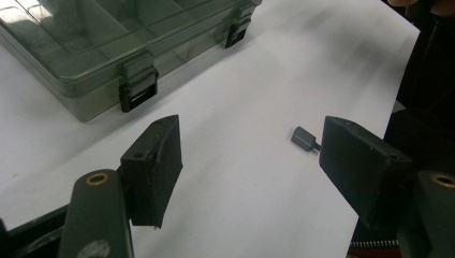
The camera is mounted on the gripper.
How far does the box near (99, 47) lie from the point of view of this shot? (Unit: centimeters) 12.6 cm.
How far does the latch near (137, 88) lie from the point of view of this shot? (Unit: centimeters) 14.6 cm.
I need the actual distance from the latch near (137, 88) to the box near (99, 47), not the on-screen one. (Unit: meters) 0.030 m.
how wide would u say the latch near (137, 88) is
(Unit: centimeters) 2.6 cm.
